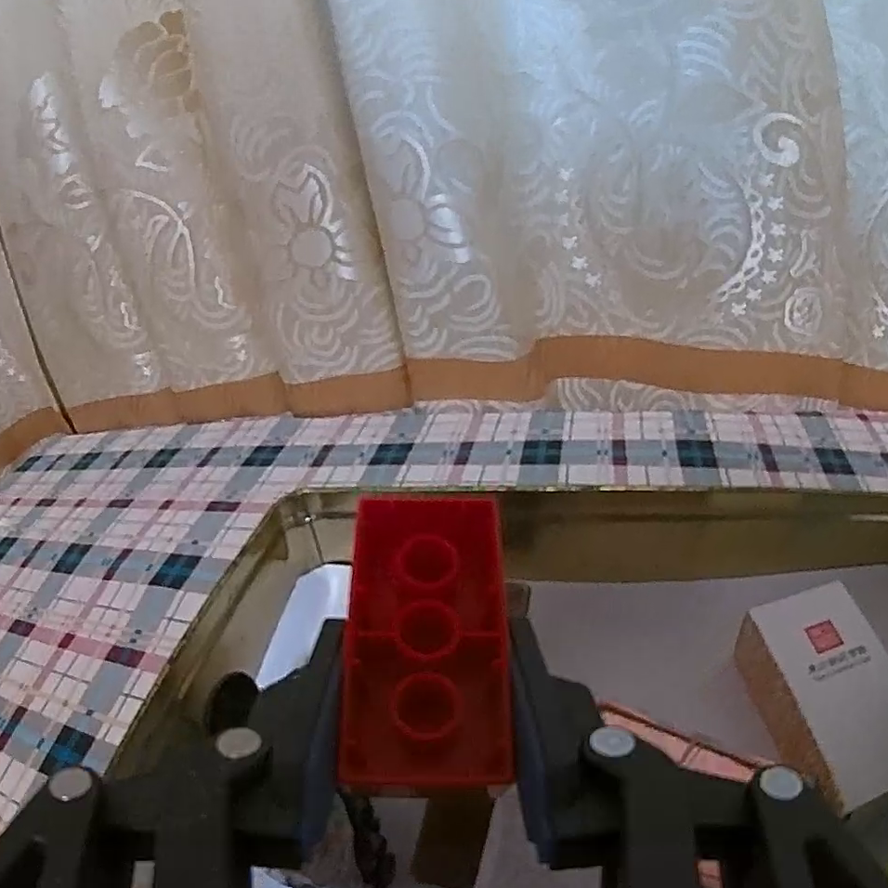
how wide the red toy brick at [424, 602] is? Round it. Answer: 3 cm.
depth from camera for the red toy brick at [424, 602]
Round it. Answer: 11 cm.
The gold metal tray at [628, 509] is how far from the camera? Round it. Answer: 19 cm.
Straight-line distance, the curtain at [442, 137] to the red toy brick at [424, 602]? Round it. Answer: 24 cm.
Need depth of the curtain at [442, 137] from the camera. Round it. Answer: 25 cm.
